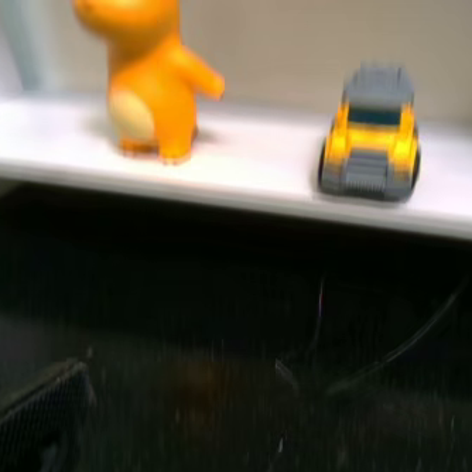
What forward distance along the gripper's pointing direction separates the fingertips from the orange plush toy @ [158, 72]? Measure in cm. ~25.7 centimeters
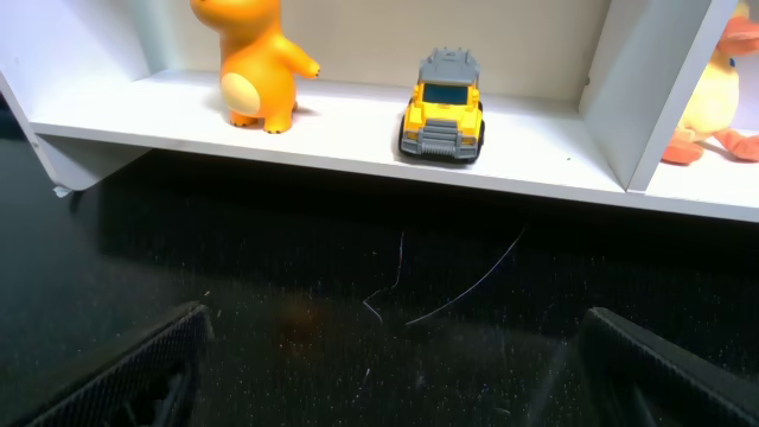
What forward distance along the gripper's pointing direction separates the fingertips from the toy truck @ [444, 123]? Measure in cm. ~19.6 centimeters
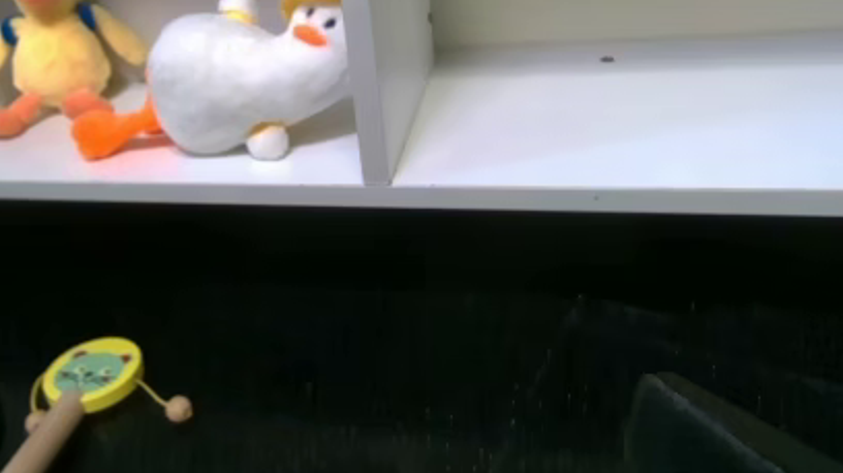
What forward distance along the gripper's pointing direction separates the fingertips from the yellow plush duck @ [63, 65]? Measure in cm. ~35.9 centimeters
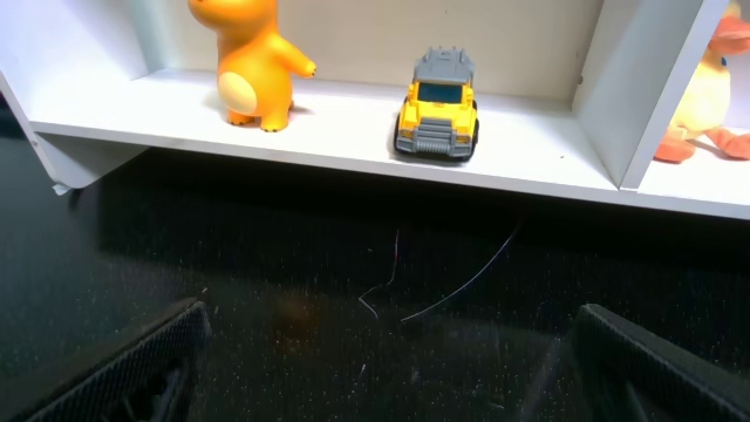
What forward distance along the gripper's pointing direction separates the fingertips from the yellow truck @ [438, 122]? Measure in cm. ~19.7 centimeters
